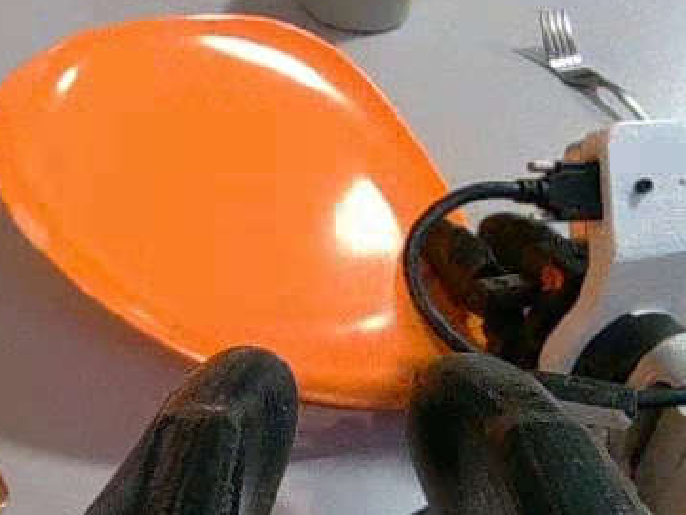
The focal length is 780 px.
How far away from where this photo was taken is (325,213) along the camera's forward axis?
14.07 inches

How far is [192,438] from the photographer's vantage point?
7.1cm

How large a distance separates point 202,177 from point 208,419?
0.279 m

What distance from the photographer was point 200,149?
0.354 m

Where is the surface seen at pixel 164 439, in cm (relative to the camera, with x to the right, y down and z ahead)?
(-1.7, 1.8, 7.2)

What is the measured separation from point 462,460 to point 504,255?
0.248 metres

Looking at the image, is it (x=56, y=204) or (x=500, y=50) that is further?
(x=500, y=50)

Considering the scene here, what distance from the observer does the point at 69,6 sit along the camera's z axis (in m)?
0.503

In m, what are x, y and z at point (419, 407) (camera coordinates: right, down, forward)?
(0.010, 0.019, 0.098)

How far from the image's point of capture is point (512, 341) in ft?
1.009

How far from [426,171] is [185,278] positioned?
0.483ft

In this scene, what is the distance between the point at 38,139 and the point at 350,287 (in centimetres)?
14.4

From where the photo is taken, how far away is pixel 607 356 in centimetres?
27.3

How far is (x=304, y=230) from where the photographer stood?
34.6cm

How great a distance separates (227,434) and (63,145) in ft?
0.909

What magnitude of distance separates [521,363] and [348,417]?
70mm

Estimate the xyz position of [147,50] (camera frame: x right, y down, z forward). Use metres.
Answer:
(-0.095, -0.100, 0.374)

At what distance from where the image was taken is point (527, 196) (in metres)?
0.280

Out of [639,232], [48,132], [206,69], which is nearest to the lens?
[639,232]

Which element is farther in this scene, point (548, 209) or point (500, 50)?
point (500, 50)

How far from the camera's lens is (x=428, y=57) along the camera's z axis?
0.512 meters

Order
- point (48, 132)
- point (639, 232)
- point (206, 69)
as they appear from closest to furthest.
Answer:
point (639, 232)
point (48, 132)
point (206, 69)

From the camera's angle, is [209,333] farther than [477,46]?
No
